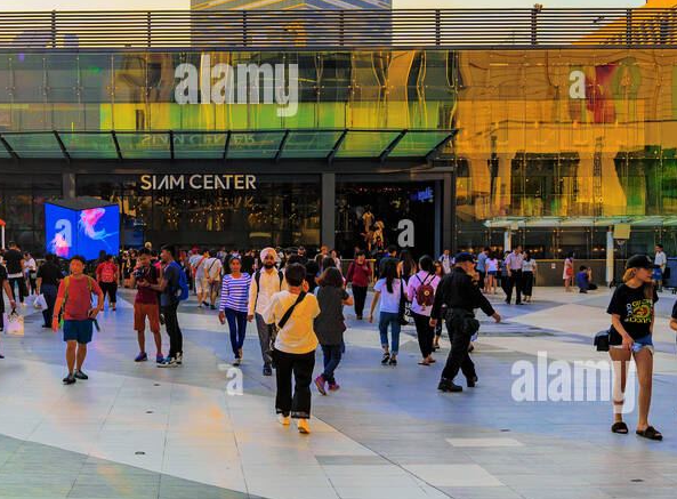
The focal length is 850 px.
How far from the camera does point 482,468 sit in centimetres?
782

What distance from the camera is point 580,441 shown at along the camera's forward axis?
9016 millimetres

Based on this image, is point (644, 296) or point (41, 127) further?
point (41, 127)

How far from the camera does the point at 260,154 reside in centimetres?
3979

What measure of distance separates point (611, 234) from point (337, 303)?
2734 centimetres

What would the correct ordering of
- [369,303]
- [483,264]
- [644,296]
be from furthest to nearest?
[483,264]
[369,303]
[644,296]

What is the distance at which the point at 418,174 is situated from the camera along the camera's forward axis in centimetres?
4105

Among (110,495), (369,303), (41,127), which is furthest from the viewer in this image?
(41,127)

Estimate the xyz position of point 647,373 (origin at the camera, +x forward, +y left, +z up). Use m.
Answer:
(9.07, -3.01, -1.18)

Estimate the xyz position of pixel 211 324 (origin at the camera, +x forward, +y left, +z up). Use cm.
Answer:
(1995, 296, -172)

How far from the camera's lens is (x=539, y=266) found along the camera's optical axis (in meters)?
36.9

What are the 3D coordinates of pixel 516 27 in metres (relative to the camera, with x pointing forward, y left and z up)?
(44.62, -9.21, 11.55)

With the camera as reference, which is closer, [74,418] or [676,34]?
[74,418]

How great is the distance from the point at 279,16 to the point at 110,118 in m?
10.4

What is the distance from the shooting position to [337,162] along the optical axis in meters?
40.4

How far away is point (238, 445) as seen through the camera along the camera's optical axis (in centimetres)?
834

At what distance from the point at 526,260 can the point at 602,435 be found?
70.7ft

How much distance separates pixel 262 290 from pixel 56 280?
30.0 ft

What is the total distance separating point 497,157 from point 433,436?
35018 mm

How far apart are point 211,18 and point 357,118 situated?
928 cm

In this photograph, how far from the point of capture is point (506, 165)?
42811 mm

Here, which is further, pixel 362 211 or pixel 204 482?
pixel 362 211

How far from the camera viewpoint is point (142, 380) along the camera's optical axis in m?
11.9
